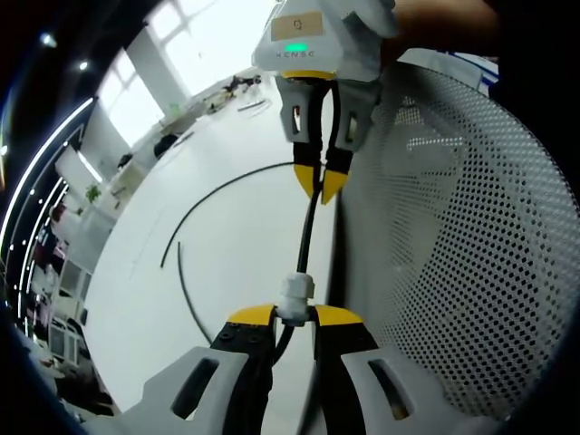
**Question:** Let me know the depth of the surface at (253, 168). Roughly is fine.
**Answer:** 48 cm.

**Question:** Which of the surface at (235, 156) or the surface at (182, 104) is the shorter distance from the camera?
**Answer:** The surface at (235, 156).

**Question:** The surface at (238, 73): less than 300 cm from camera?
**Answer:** Yes.

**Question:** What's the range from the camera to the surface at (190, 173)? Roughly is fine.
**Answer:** 63 cm.

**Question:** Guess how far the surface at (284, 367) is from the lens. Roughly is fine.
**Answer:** 19 cm.

